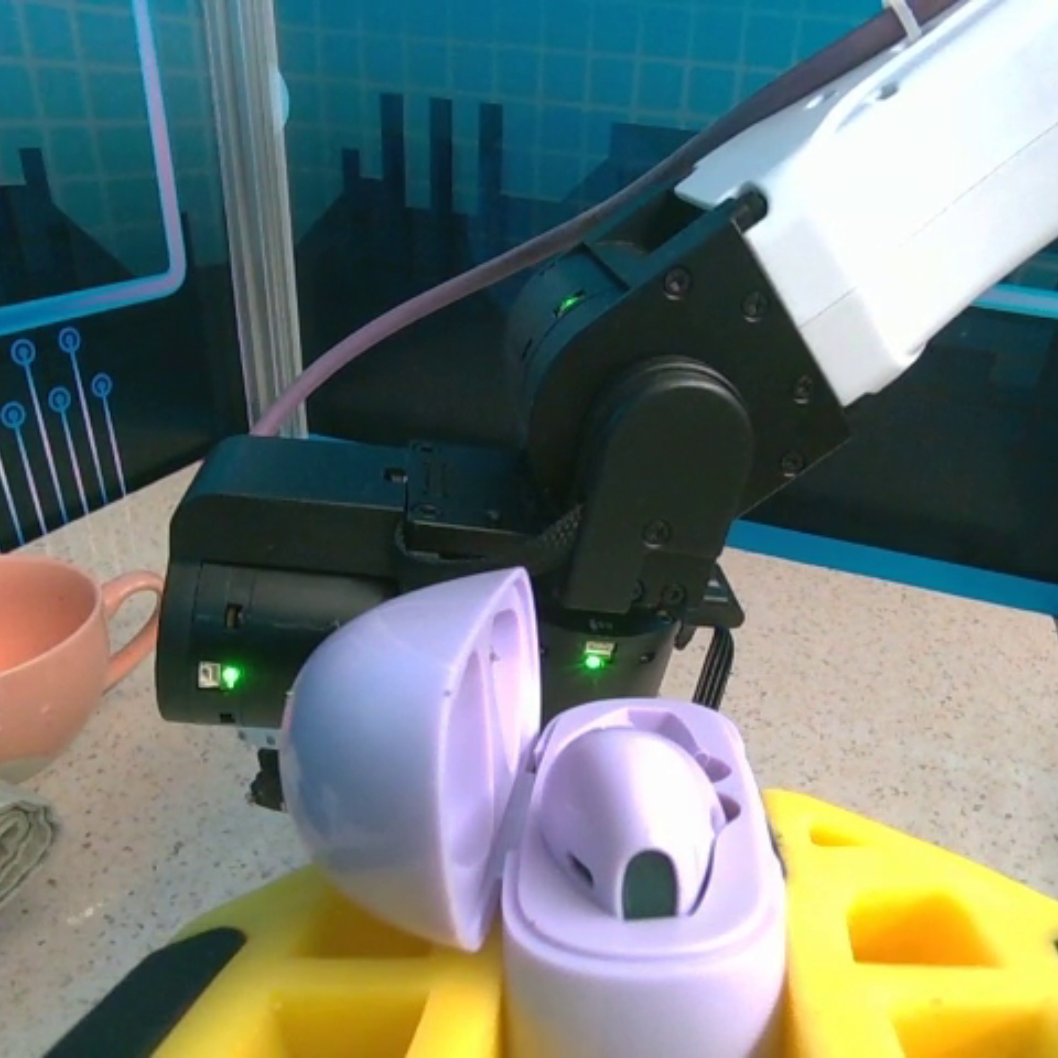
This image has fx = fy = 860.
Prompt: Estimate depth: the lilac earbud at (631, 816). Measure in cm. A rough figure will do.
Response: Depth: 6 cm.

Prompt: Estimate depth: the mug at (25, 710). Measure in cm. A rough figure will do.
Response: Depth: 37 cm.

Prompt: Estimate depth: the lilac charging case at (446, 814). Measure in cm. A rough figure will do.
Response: Depth: 6 cm.

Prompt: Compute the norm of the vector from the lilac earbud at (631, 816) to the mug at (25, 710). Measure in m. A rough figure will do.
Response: Just about 0.41 m.

